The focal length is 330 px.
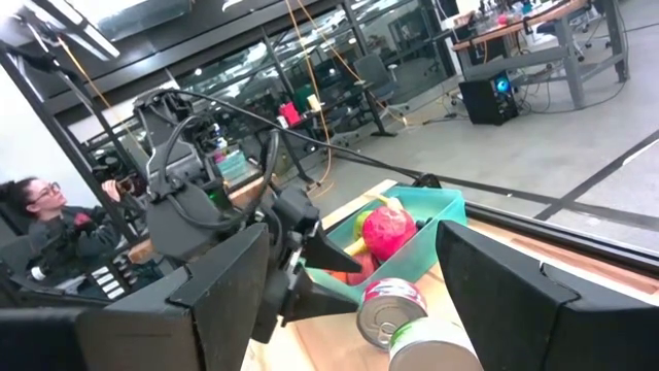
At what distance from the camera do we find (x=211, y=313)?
6.5 centimetres

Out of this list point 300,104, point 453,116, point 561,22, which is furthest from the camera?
point 300,104

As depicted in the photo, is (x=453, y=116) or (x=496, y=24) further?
(x=453, y=116)

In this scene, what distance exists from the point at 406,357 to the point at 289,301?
0.394 ft

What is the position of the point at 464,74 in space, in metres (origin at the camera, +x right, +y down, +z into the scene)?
(1.461, -1.153, 3.557)

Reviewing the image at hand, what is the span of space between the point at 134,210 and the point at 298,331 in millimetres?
1499

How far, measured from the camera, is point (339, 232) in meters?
0.665

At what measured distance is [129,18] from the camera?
3.921m

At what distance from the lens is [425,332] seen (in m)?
0.314

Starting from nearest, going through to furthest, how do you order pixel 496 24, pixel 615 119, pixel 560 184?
pixel 560 184 < pixel 615 119 < pixel 496 24

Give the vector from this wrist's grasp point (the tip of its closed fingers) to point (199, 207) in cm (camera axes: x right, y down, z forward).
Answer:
(-12.6, 0.4, 19.0)

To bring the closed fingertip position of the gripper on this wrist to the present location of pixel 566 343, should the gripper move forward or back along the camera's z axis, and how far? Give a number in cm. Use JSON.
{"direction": "back", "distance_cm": 5.2}

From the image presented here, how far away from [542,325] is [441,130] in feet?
13.694

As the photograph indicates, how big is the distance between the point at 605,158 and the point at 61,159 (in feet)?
10.134

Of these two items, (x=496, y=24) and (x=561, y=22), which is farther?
(x=496, y=24)

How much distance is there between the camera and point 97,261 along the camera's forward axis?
1.608 metres

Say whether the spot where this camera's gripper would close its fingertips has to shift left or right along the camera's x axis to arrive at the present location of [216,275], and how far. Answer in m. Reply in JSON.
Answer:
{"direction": "left", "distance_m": 0.034}

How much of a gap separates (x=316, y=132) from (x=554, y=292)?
470.3 cm

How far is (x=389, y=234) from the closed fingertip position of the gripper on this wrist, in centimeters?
39.2

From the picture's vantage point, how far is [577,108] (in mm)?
2839

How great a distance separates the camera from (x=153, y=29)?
4361mm

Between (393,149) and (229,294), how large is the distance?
4.121 m

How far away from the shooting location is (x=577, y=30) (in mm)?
3363

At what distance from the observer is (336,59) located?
473.4 cm

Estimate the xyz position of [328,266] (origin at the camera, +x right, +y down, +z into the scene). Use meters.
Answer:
(0.001, 0.105, 0.423)

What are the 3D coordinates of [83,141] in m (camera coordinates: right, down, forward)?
(-3.355, -0.565, 4.561)

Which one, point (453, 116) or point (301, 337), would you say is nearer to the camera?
point (301, 337)
